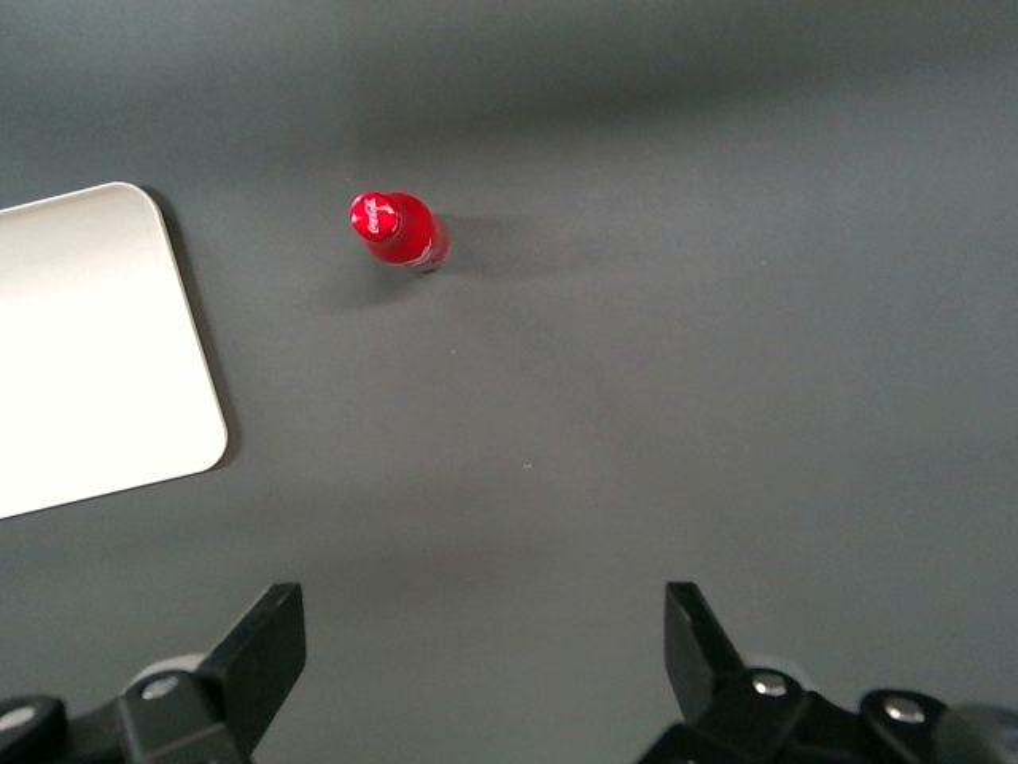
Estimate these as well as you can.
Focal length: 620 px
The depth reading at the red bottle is 39.1 cm.
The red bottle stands 15.8 cm high.
